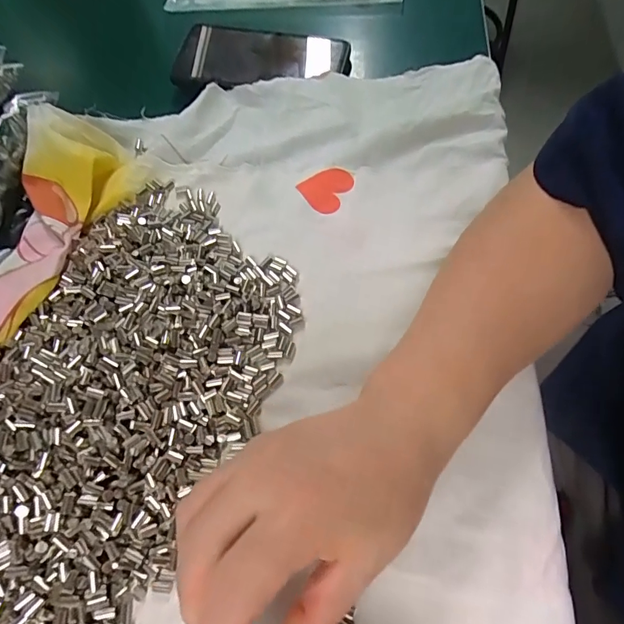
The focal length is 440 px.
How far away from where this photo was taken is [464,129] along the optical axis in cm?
36.6

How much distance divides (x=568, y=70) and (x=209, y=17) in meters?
0.848

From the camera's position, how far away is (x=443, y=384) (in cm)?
20.0

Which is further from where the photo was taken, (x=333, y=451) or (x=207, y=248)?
(x=207, y=248)

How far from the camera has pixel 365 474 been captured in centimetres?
16.7

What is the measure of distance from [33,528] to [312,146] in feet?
1.084

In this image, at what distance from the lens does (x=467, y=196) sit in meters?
0.339

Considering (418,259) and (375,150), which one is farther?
(375,150)

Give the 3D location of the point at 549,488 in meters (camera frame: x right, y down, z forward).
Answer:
(0.134, 0.099, 0.247)

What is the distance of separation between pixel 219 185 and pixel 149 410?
0.194 m

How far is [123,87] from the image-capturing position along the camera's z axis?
0.955 meters

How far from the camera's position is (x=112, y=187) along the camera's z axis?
0.380 meters

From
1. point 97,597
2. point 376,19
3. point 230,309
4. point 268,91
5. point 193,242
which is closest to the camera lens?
point 97,597

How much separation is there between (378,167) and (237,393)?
0.699 ft

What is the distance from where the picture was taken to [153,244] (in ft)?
1.110

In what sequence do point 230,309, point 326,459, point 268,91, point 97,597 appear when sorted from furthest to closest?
point 268,91 → point 230,309 → point 97,597 → point 326,459

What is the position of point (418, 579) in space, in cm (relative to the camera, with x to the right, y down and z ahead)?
(5.7, 14.2, 23.3)

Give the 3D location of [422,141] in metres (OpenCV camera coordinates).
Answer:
(0.091, -0.140, 0.363)

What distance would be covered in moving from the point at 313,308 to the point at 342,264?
41 mm

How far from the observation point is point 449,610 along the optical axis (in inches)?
8.88

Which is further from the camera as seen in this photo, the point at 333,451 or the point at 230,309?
the point at 230,309

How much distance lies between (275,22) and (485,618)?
57.1 cm

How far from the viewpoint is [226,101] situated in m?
0.408
